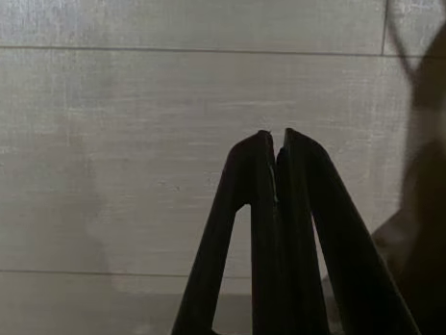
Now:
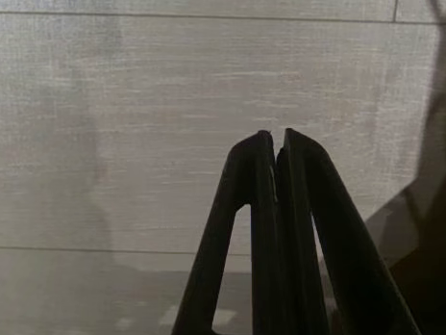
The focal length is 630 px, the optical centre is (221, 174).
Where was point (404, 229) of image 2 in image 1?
[396, 250]
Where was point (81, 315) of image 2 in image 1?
out of view
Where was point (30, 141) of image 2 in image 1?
[43, 167]
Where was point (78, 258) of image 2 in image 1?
[86, 281]
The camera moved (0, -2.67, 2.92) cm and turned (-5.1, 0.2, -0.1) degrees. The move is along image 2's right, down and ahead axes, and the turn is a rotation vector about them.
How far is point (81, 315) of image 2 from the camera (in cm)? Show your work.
Match in image 1: out of view, so can't triangulate
Estimated depth ≈ 55.1 cm
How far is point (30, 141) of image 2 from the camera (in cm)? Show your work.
Match in image 1: (43, 167)
Lens distortion: small
With the camera's turn undone = (43, 167) rotated by (5.1, -0.2, 0.1) degrees = (40, 110)
Disparity in y = 110 − 141 = -31 px
Pixels from centre = 110 − 174 = -64 px
Depth = (focal length × move down − pixels from centre × move ahead) / disparity = (630 × (-2.67) − (-64) × 2.92) / (-31) = (-1682.1 − (-186.88)) / (-31) = -1495.22 / (-31) = 48.2 cm
